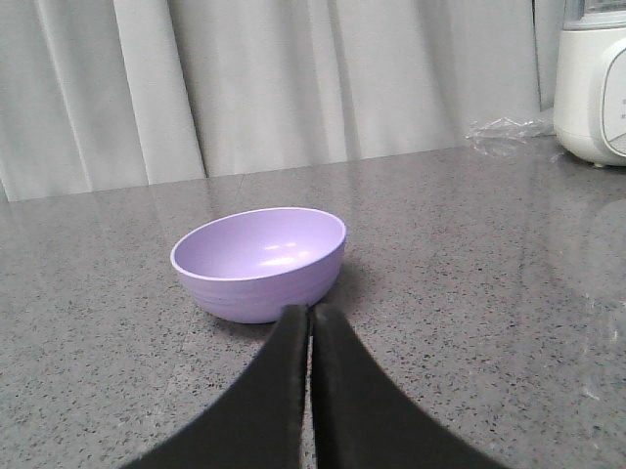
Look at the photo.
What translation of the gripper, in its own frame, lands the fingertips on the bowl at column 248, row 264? Left by 0.053 meters, down by 0.116 meters and forward by 0.279 meters
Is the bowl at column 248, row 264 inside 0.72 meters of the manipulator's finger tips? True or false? True
